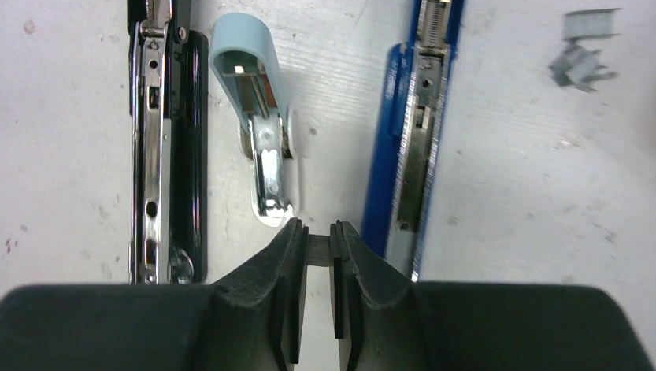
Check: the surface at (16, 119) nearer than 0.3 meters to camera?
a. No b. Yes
b
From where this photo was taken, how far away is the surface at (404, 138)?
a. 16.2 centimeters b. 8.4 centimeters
a
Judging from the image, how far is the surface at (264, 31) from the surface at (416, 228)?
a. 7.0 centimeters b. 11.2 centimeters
b
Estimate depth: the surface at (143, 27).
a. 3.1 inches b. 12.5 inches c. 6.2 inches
c
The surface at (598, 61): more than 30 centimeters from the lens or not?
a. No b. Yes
a
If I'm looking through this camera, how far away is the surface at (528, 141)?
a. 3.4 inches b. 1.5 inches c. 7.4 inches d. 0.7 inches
c
